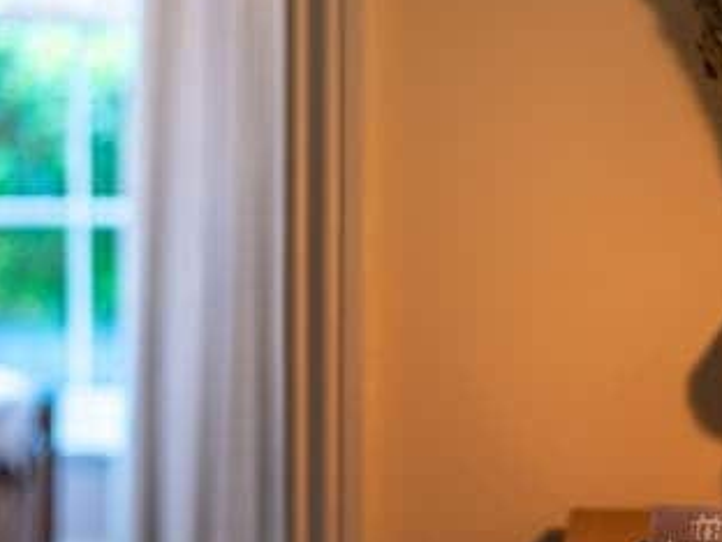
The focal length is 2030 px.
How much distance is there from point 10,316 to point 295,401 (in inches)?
151

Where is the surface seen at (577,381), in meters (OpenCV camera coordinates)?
(0.24, 0.12, 2.21)

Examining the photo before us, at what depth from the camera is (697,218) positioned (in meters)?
2.19

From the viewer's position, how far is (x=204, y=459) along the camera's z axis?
5.48 m

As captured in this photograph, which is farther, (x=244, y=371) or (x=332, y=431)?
(x=244, y=371)

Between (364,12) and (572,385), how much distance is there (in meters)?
0.46

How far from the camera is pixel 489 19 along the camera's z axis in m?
2.21

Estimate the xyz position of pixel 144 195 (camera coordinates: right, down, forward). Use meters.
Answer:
(-0.58, -0.20, 5.48)

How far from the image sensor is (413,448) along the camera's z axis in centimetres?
224

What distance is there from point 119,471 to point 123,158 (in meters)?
0.90

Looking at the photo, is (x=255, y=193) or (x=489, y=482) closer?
(x=489, y=482)

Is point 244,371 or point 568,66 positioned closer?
point 568,66

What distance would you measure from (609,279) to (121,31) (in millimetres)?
3815

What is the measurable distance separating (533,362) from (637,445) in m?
0.15

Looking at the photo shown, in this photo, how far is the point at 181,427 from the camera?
5462 mm

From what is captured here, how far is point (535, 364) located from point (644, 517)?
223 millimetres

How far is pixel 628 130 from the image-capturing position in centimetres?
220

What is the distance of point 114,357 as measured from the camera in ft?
19.4

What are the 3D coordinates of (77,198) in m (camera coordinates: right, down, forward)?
(-0.81, -0.21, 5.90)

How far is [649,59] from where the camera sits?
2187 millimetres

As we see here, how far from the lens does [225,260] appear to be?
5484 millimetres
